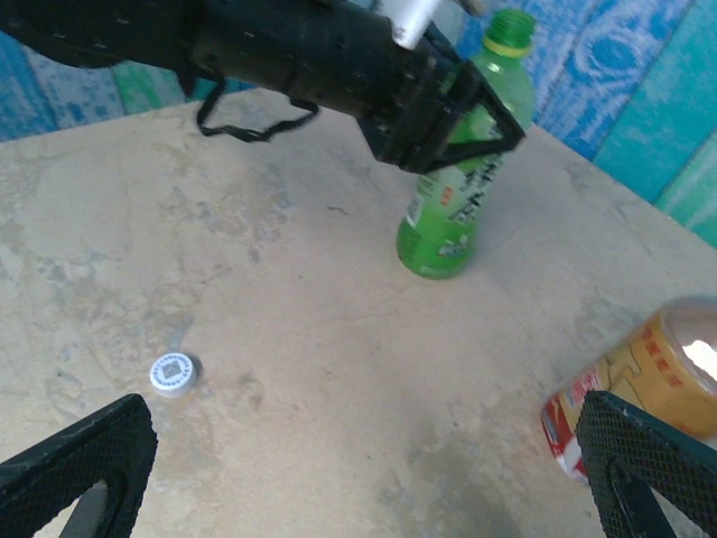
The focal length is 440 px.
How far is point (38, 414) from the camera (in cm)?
29.2
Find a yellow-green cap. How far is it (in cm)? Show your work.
Position in the image: (509, 34)
Opposite edges: (487, 28), (531, 36)
Span in the image = sqrt((531 - 487)^2 + (36 - 28)^2) = 45 px
Physical span ≈ 2.6 cm
Depth = focal length * physical span / span in the image = 440 * 2.6 / 45 = 25.4 cm
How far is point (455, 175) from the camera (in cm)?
32.0
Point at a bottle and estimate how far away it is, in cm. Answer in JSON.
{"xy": [437, 230], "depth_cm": 36.2}
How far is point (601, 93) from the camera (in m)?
0.536
